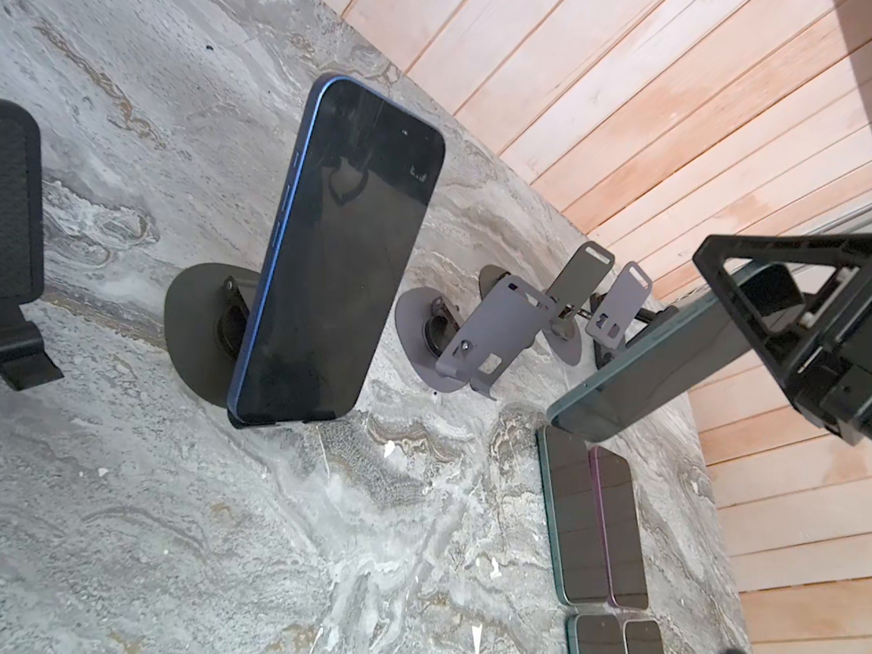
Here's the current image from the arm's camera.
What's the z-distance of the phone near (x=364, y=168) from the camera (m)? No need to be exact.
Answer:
0.21 metres
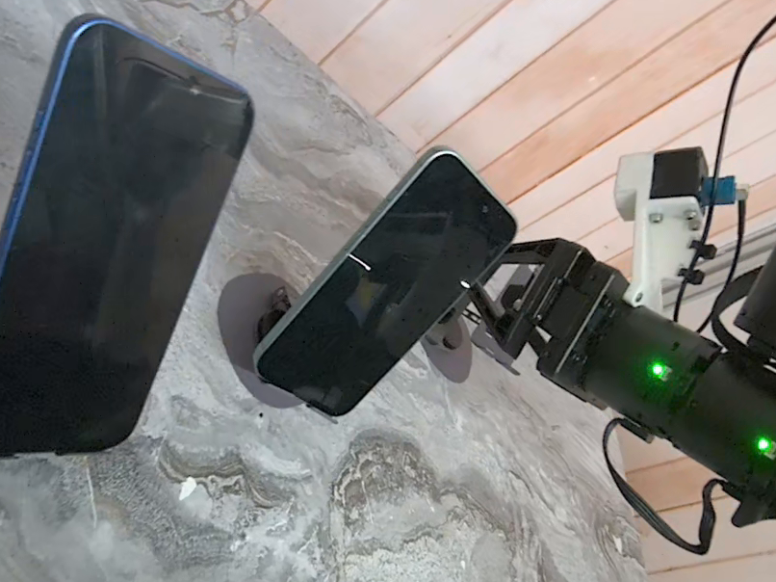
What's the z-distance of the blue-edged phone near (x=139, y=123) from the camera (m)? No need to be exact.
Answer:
0.21 metres
